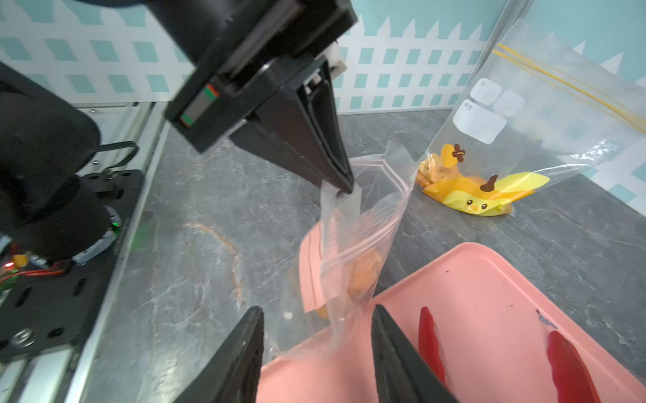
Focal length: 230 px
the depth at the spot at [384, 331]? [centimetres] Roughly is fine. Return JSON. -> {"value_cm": 8}
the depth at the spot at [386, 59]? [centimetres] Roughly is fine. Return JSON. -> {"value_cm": 51}
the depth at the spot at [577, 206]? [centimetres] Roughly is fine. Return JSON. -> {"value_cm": 35}
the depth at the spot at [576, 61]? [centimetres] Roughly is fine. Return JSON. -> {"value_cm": 21}
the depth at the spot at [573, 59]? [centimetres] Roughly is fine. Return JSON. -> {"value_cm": 21}
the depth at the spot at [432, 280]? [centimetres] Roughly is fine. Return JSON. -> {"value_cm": 24}
